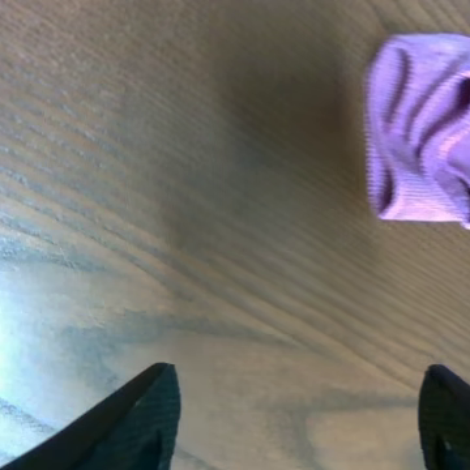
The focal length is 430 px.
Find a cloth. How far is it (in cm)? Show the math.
Location: (451, 80)
Opposite edges: (469, 38), (469, 227)
Size in pixels = 227 - 38 = 189 px
Actual size ~ 11.2 cm
Depth = focal length * actual size / size in pixels = 430 * 11.2 / 189 = 25.5 cm
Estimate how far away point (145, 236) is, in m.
0.197
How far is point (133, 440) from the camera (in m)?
0.074
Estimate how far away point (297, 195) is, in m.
0.230
